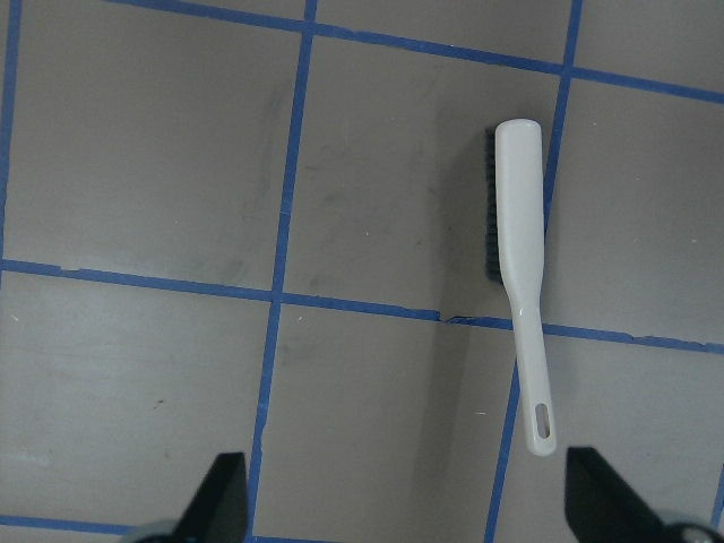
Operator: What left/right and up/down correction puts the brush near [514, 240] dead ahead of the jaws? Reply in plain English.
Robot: 0.113 m right and 0.058 m up to line up with the brush near [514, 240].
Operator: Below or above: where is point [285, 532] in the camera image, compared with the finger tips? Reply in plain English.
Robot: Point [285, 532] appears below the finger tips in the camera image.
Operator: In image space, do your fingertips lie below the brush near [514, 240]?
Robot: Yes.
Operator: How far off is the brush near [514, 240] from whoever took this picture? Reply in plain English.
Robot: I'd estimate 0.440 m.
